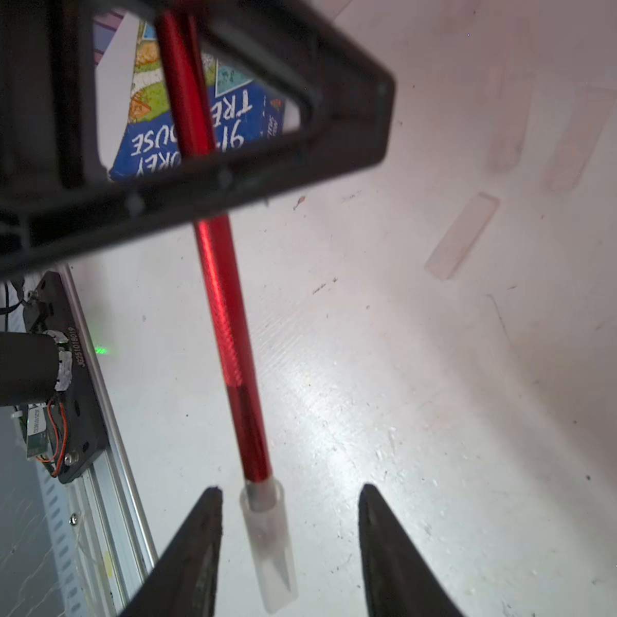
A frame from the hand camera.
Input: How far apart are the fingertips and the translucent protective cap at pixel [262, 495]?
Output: My estimate: 1.4 cm.
